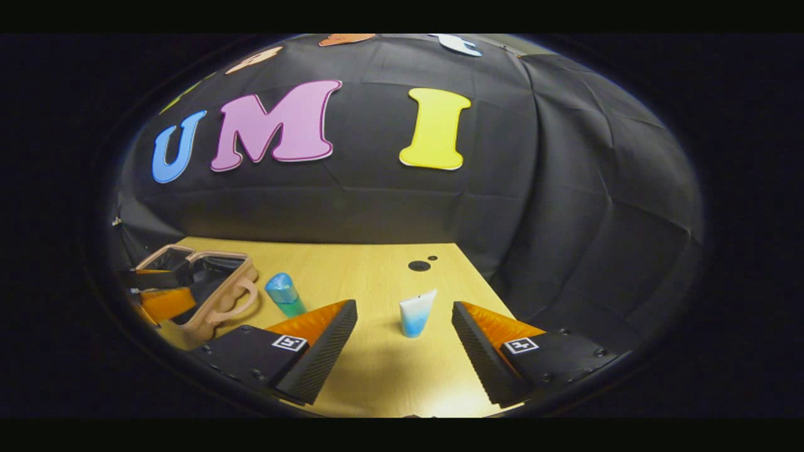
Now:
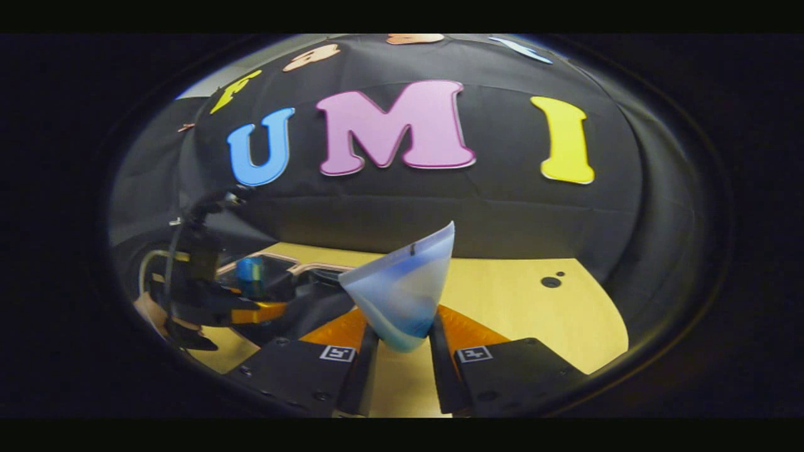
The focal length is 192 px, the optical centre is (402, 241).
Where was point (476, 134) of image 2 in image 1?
[344, 127]
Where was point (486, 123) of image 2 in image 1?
[357, 111]
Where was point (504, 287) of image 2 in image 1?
[372, 266]
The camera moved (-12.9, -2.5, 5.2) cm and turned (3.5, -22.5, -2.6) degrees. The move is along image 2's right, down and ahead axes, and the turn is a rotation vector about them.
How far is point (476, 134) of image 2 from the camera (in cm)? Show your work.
Match in image 1: (344, 127)
Lens distortion: too large to triangulate
Estimated depth: about 30.1 cm
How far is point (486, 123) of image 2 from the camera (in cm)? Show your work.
Match in image 1: (357, 111)
Lens distortion: too large to triangulate
Estimated depth: about 28.0 cm
